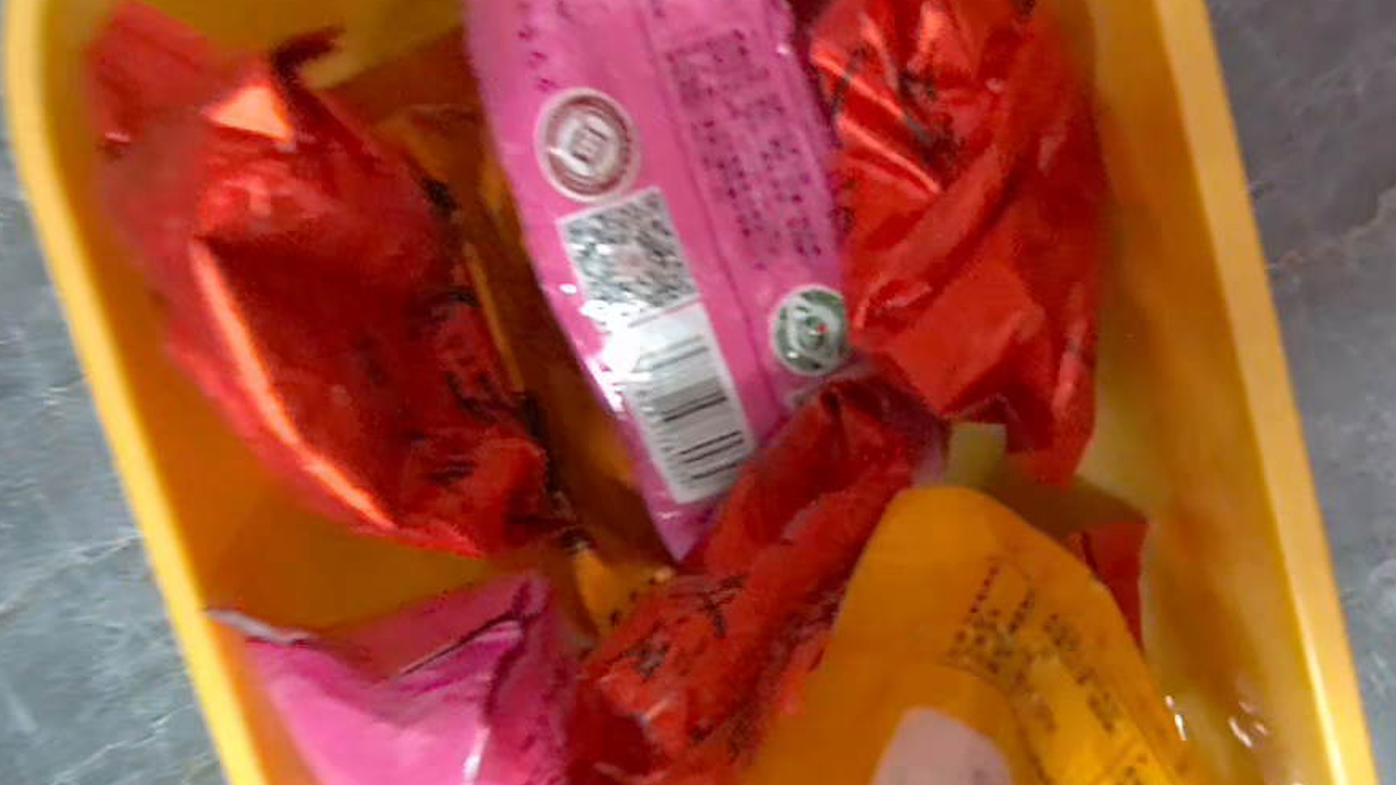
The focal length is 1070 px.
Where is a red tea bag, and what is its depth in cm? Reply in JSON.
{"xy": [968, 129], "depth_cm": 15.9}
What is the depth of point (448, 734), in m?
0.143
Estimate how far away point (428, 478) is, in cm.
15.5
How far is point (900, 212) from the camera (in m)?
0.164
